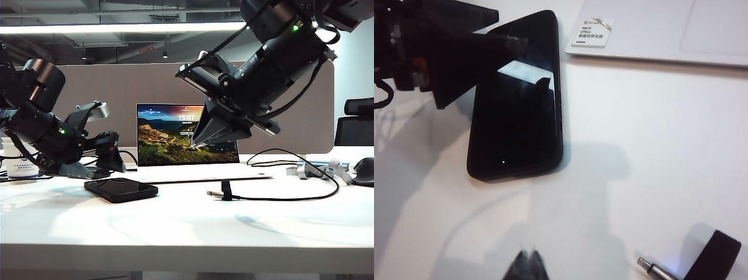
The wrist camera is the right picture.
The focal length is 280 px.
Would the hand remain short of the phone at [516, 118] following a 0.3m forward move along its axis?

No

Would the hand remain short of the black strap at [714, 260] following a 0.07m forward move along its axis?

No

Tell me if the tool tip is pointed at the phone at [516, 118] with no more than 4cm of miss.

Yes

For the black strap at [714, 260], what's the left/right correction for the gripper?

0.088m to the right

